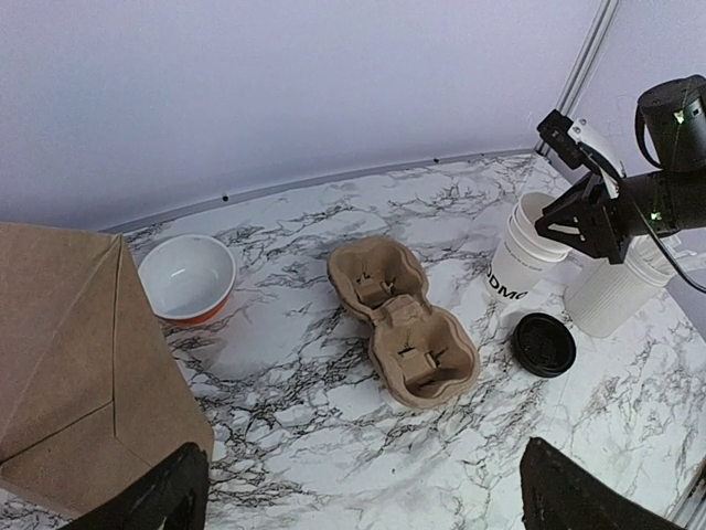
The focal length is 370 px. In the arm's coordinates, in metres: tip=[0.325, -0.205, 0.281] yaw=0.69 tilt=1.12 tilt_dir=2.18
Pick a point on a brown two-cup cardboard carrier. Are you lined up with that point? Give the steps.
Brown two-cup cardboard carrier: at (423, 353)
Where the gripper would land, going straight down: (318, 509)
Offset right in the image ≈ 0.111 m
Offset up in the image ≈ 0.169 m
Image right, in the arm's axes = (cos(yaw), sin(yaw)) = (cos(0.69), sin(0.69)) = (0.771, 0.637)
Image up, in the arm's axes = (-sin(yaw), cos(yaw)) = (-0.637, 0.771)
Move = offset right * image right + offset up * image up = 0.111 * (0.771, 0.637) + 0.169 * (-0.637, 0.771) = (-0.022, 0.201) m
Goal = tip + move = (0.325, -0.205) + (-0.022, 0.201) = (0.303, -0.004) m
Distance to move = sqrt((-0.022)^2 + 0.201^2) = 0.202 m
Lined up (within 0.02 m)? 0.202 >= 0.02, so no
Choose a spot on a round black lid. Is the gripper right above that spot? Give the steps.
Round black lid: at (543, 342)
Where the gripper would land, going straight down: (318, 509)
Offset right in the image ≈ 0.284 m
Offset up in the image ≈ 0.190 m
Image right, in the arm's axes = (cos(yaw), sin(yaw)) = (cos(0.69), sin(0.69)) = (0.771, 0.637)
Image up, in the arm's axes = (-sin(yaw), cos(yaw)) = (-0.637, 0.771)
Move = offset right * image right + offset up * image up = 0.284 * (0.771, 0.637) + 0.190 * (-0.637, 0.771) = (0.098, 0.327) m
Goal = tip + move = (0.325, -0.205) + (0.098, 0.327) = (0.423, 0.122) m
Distance to move = sqrt(0.098^2 + 0.327^2) = 0.341 m
Lined up (within 0.02 m)? 0.341 >= 0.02, so no
